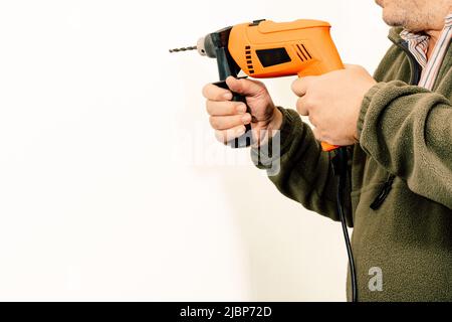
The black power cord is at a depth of one hundred forty-five centimetres.
